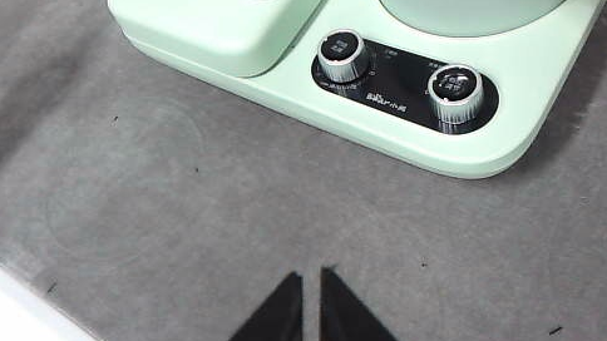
Q1. If this photo were printed and then turned round through a half circle, which side would the knob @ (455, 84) be on, right or left?
A1. Left.

Q2. Relative to the knob, is the camera's pointing error a rightward one?
A2. No.

